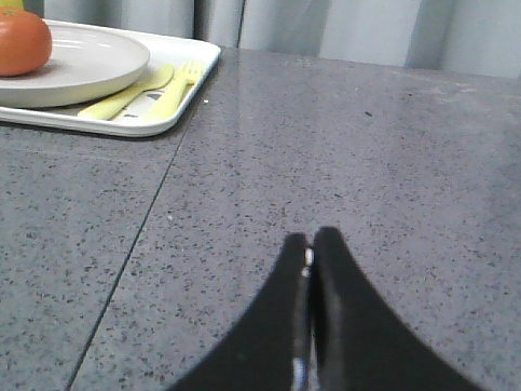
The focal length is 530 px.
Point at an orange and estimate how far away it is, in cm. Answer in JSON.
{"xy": [8, 39], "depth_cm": 46.6}
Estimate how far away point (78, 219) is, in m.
0.316
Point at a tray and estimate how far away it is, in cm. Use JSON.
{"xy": [168, 50], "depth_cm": 64.2}
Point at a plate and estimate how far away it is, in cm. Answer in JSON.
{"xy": [94, 62], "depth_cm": 55.3}
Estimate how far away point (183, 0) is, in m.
0.690
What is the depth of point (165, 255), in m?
0.297
